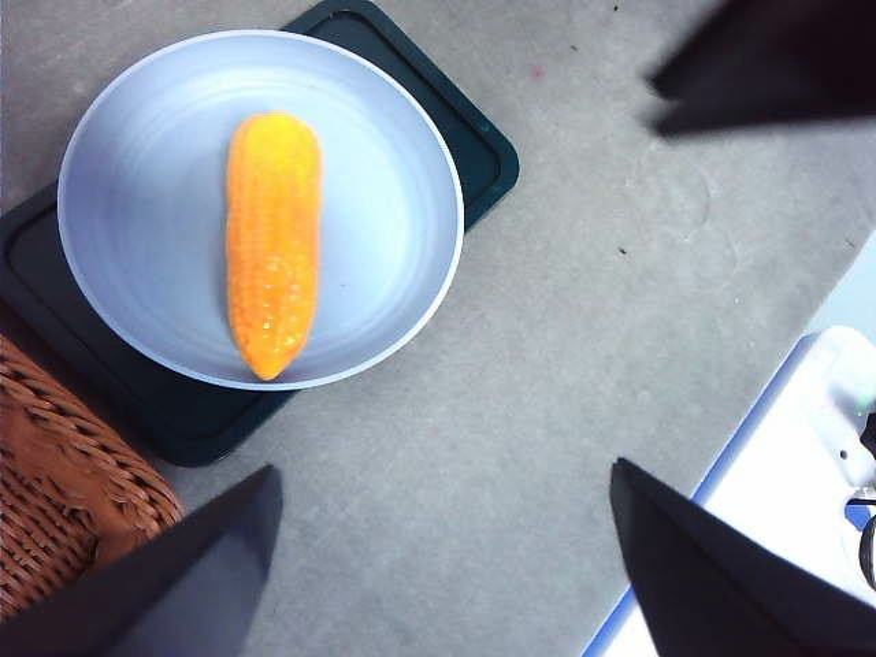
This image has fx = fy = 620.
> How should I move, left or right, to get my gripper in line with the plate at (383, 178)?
left
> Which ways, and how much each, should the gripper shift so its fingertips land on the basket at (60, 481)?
left: 16.6 cm, down: 8.3 cm, forward: 12.1 cm
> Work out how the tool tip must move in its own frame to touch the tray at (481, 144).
right: 2.0 cm, up: 4.3 cm, forward: 30.5 cm
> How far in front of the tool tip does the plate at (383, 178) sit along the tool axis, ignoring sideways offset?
26.9 cm
